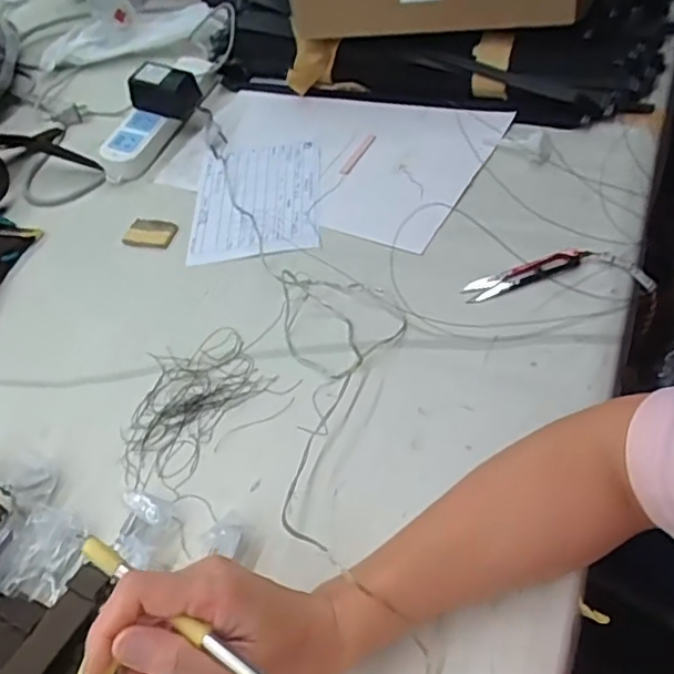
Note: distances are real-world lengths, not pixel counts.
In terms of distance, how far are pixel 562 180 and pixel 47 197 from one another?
60.3cm

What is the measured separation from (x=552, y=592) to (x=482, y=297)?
0.28m

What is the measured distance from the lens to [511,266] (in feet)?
2.06

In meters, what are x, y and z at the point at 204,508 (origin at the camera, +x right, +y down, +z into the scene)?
(-0.100, 0.129, 0.500)

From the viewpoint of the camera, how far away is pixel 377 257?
0.65 meters

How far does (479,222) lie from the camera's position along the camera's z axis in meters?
0.68

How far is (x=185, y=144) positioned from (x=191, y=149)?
1.2cm

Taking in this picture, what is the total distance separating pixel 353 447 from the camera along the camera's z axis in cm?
51.5

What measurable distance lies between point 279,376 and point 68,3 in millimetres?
930

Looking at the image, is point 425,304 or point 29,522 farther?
point 425,304

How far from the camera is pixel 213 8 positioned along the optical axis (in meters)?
1.03

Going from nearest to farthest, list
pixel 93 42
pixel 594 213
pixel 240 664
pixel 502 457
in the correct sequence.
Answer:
pixel 240 664, pixel 502 457, pixel 594 213, pixel 93 42

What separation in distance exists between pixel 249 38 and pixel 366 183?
326mm

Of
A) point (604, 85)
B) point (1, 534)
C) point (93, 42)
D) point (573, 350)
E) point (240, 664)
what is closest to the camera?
point (240, 664)

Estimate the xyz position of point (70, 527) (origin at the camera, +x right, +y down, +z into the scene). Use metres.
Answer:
(-0.196, 0.140, 0.487)

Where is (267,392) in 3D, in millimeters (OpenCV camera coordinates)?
(-59, 48, 566)

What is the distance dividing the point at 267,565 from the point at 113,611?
15.6cm

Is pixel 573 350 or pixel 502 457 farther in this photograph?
pixel 573 350

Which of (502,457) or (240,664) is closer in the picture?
(240,664)

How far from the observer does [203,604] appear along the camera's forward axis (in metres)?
0.33

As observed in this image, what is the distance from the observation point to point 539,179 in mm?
731

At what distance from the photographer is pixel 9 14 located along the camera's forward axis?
3.745ft

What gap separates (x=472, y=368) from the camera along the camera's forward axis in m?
0.55
